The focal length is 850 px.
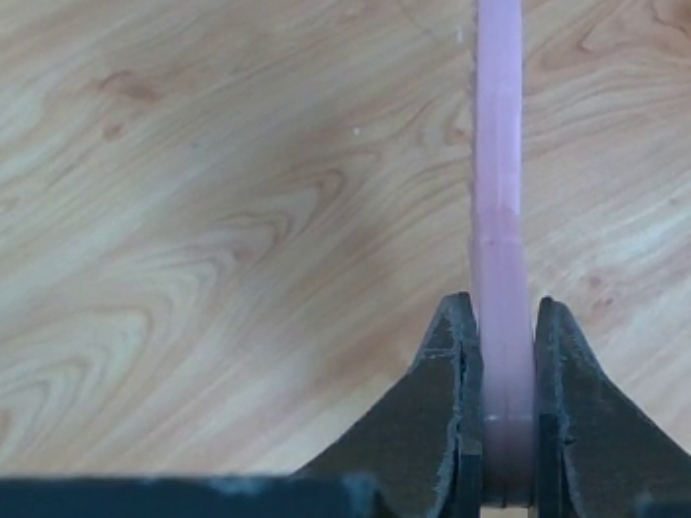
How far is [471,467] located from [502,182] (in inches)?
4.20

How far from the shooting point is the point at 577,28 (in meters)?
0.380

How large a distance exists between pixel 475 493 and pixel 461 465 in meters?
0.011

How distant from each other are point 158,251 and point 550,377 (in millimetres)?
301

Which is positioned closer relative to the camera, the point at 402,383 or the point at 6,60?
the point at 402,383

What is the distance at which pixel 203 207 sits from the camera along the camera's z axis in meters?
0.384

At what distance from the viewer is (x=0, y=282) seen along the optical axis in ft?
1.267

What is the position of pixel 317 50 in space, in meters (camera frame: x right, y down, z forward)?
(-0.011, -0.093, 0.383)

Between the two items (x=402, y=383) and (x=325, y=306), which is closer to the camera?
(x=402, y=383)

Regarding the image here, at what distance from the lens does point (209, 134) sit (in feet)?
1.261

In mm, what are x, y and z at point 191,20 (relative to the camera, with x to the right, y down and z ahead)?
(-65, -104, 385)

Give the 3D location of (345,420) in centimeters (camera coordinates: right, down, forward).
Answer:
(0.2, 7.0, 38.2)

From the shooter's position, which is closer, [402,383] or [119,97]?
[402,383]

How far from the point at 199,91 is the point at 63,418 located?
148mm

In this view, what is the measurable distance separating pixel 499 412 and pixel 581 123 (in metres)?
0.307

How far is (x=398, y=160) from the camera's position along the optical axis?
0.382 m

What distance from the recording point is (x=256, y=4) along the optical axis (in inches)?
15.13

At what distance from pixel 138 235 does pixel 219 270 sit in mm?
36

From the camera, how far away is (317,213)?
383mm

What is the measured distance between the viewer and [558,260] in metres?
0.380

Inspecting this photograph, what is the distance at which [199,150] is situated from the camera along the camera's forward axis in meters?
0.385
